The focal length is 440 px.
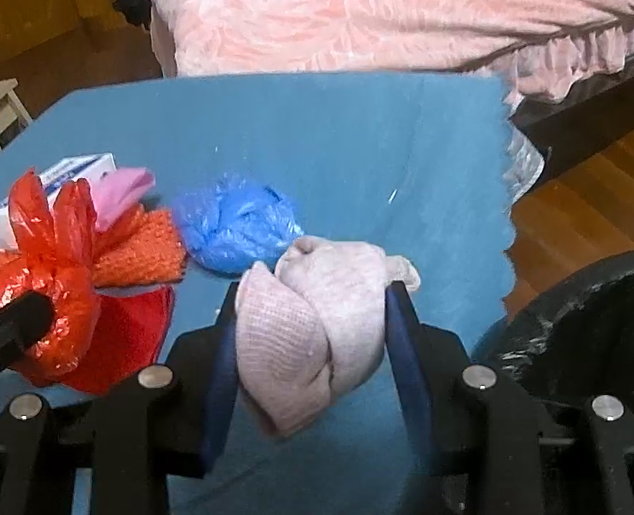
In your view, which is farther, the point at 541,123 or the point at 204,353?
the point at 541,123

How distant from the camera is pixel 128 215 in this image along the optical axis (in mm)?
286

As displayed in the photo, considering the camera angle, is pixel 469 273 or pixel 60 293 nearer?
pixel 60 293

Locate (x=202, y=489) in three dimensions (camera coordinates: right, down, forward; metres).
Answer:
(-0.055, 0.116, 0.190)

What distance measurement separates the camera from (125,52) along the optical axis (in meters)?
2.131

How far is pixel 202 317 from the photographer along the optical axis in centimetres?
26.2

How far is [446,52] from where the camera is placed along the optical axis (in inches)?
24.29

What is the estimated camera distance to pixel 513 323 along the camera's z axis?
203mm

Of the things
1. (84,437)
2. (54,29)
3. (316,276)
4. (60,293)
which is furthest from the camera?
(54,29)

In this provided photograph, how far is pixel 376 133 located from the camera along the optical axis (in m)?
0.361

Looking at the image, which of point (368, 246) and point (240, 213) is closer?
point (368, 246)

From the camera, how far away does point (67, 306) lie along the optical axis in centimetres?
15.4

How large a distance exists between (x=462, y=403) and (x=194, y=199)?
0.787ft

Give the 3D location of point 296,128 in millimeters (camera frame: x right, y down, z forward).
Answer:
(-19, -115, 382)

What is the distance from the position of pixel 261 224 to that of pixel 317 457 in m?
0.138

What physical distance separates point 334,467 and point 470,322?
109 mm

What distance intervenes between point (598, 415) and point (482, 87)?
0.396m

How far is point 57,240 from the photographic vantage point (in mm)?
161

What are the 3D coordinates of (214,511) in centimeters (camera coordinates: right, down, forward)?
(-4.8, 12.3, 18.2)

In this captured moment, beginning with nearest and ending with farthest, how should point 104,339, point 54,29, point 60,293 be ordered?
point 60,293
point 104,339
point 54,29

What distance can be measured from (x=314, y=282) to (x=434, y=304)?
0.485 feet

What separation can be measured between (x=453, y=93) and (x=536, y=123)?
507 mm

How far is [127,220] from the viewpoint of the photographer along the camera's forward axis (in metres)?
0.286
